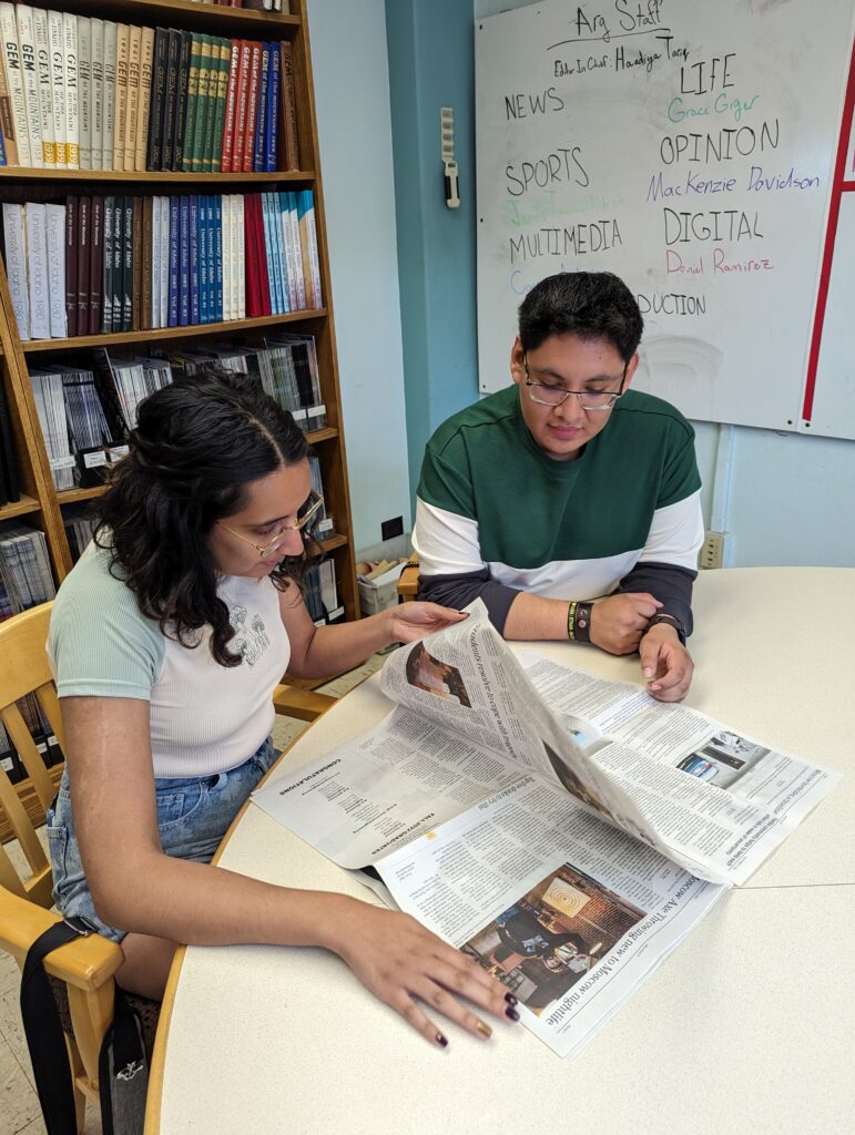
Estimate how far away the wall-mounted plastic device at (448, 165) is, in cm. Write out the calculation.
Endpoints: (445, 107), (453, 210)
Real span ≈ 35.0 cm
Span in pixels = √((453 - 445)² + (210 - 107)²) = 103 px
Focal length ≈ 780 px
Distance = focal length · real span / span in pixels = 780 · 35.0 / 103 = 265.0 cm
